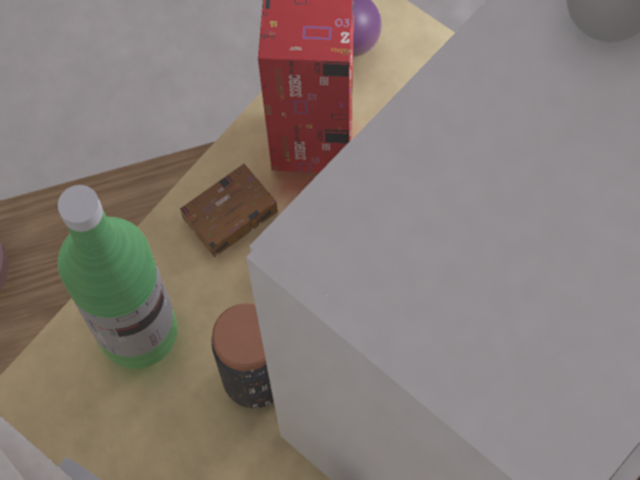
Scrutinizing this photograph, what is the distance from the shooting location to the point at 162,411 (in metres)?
1.238

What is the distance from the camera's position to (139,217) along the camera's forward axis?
131.3 centimetres

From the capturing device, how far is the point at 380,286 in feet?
2.612

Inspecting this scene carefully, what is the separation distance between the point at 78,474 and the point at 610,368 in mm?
478

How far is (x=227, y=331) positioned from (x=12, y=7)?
138.7 cm

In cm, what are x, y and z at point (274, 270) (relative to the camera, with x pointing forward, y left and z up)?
(80.1, 2.7, -1.8)

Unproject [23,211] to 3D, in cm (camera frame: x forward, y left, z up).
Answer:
(131.7, 29.0, 2.8)

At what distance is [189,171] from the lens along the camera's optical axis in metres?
1.327

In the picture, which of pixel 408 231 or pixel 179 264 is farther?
pixel 179 264

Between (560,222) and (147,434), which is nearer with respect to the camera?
(560,222)

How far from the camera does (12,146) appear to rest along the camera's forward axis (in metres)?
2.243

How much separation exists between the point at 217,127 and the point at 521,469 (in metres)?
1.554

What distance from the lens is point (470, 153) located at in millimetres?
827

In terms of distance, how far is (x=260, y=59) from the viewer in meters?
1.119

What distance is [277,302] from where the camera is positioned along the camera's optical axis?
835 mm

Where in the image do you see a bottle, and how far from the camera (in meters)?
(115, 282), 1.067 meters

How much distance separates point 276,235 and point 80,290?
0.315 metres

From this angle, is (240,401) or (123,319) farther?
(240,401)
